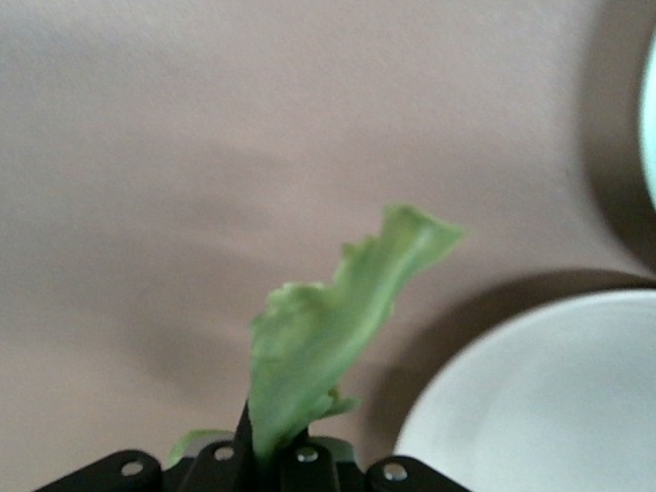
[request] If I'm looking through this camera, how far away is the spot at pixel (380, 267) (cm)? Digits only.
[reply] 12.7
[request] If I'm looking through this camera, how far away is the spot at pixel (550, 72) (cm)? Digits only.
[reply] 20.8
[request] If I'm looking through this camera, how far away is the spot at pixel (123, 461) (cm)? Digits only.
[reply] 11.3
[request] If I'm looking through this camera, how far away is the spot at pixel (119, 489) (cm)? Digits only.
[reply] 10.5
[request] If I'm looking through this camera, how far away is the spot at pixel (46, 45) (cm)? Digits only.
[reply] 20.9
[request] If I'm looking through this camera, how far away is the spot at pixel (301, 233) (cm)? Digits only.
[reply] 23.4
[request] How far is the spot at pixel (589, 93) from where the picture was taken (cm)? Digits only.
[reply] 21.0
